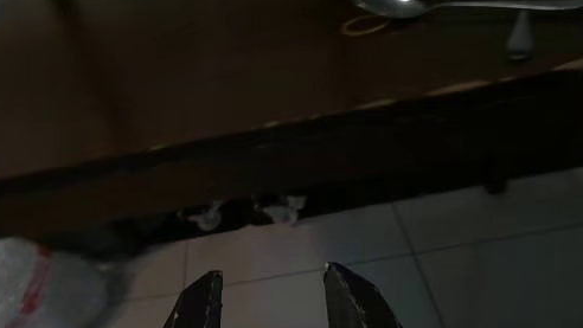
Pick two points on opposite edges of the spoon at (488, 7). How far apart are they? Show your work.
True size ≈ 18.0 cm
Endpoints: (354, 4), (570, 9)
Size in the image = √((570 − 354)² + (9 − 4)²) = 216 px
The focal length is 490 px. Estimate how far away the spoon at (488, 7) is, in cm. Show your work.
Depth = focal length × true size / size in the image = 490 × 18.0 / 216 = 40.8 cm
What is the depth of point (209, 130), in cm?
36.3
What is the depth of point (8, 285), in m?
1.044
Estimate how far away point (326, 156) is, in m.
0.358
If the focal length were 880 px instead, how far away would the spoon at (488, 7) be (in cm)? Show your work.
Depth = focal length × true size / size in the image = 880 × 18.0 / 216 = 73.3 cm
